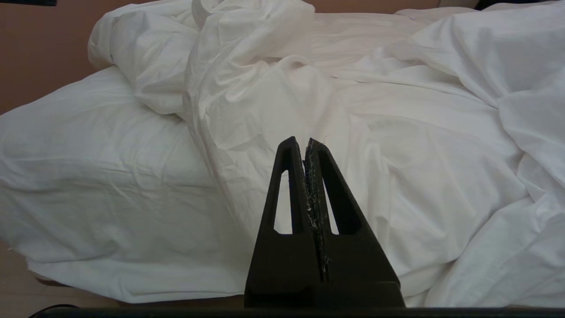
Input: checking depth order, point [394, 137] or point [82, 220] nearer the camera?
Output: Point [394, 137] sits closer.
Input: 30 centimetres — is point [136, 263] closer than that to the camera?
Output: no
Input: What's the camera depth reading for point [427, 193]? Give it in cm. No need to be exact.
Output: Maybe 30 centimetres.
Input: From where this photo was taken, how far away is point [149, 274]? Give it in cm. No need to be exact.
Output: Roughly 51 centimetres from the viewpoint.
